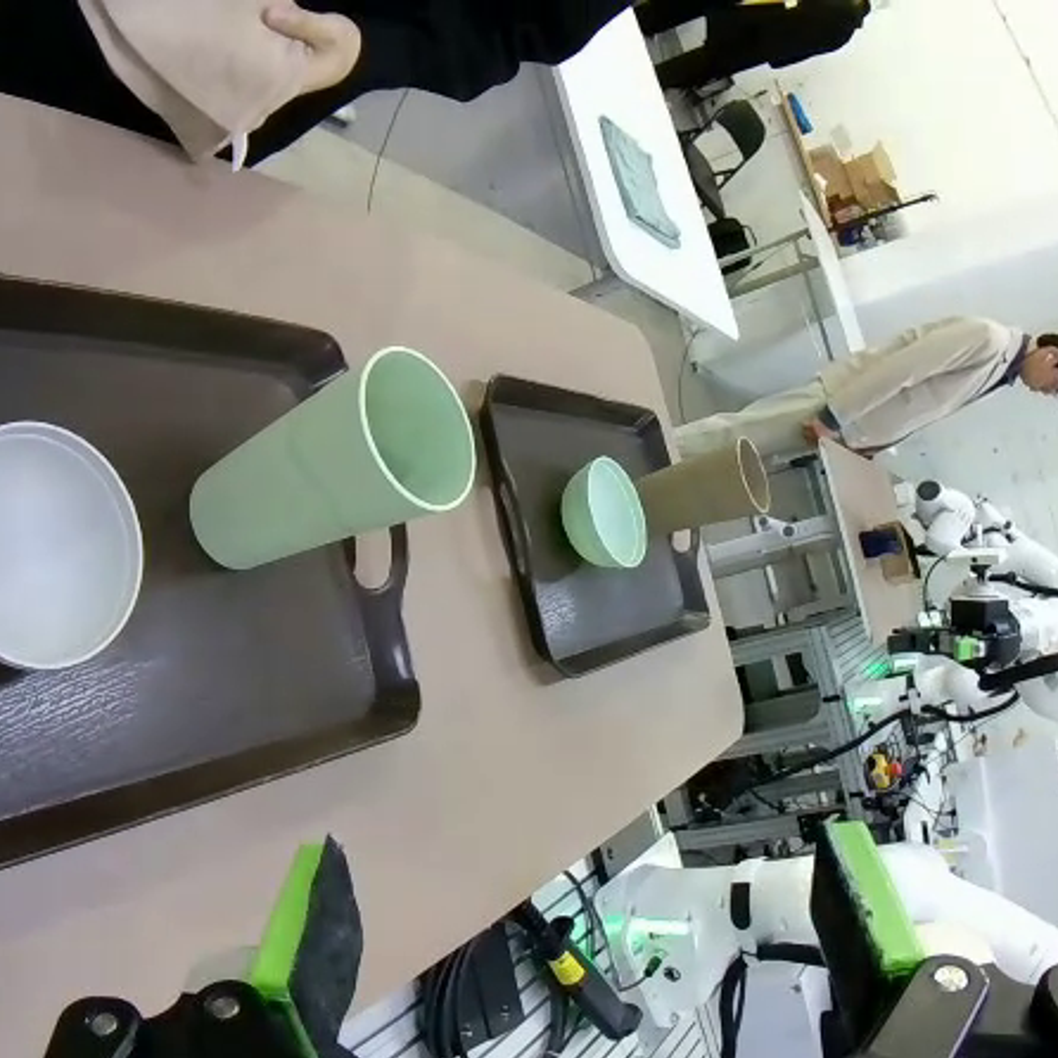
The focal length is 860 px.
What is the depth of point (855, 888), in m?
0.116
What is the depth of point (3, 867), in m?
0.290
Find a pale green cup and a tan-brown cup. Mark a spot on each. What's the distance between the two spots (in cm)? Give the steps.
Pale green cup: at (266, 492), depth ≈ 41.7 cm
Tan-brown cup: at (719, 485), depth ≈ 89.4 cm
Difference across the image ≈ 27.8 cm
Depth difference = 89.4 - 41.7 = 47.7 cm
Distance = sqrt(difference across the image^2 + depth difference^2) = sqrt(27.8^2 + 47.7^2) = 55.2 cm
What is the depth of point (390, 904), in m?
0.533
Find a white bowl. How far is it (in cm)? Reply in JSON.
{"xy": [34, 534], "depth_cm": 34.6}
